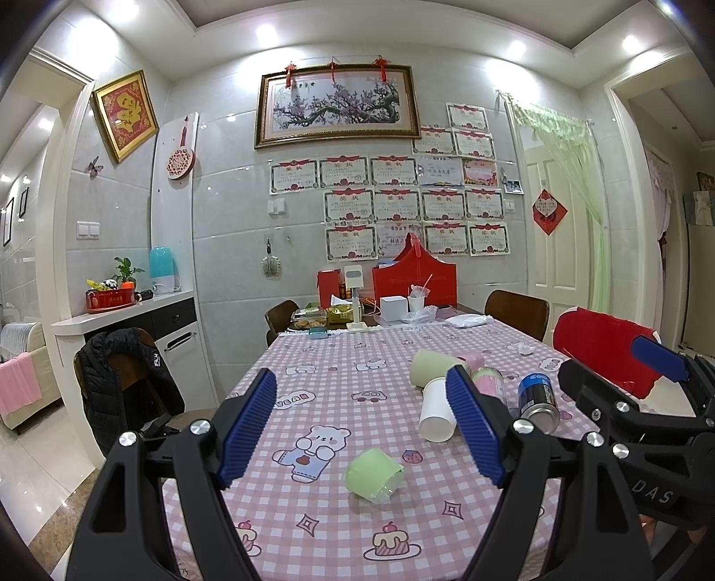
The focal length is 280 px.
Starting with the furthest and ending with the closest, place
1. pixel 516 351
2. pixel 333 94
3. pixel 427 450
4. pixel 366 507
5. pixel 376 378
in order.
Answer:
1. pixel 333 94
2. pixel 516 351
3. pixel 376 378
4. pixel 427 450
5. pixel 366 507

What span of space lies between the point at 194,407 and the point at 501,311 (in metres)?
1.688

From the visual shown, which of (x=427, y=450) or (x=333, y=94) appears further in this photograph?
(x=333, y=94)

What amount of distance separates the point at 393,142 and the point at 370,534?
166.2 cm

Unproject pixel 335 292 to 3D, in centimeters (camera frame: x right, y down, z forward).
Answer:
(-11.6, -3.0, 133.3)

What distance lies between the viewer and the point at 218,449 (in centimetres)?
6.7

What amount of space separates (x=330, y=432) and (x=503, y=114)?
2.041 meters

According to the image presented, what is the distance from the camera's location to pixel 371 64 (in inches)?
50.52

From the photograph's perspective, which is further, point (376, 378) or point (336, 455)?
point (376, 378)

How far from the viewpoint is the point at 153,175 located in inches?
51.62

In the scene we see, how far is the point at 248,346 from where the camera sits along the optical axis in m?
1.542

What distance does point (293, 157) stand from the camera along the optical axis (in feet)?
4.567

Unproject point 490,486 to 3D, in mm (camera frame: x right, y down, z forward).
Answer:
(158, 227, 248)

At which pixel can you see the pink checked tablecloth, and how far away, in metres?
[340, 384], 0.580 metres

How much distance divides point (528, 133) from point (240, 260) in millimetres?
2106

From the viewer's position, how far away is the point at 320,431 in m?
0.408

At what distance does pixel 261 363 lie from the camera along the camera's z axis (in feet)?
2.335

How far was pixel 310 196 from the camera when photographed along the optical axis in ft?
4.699
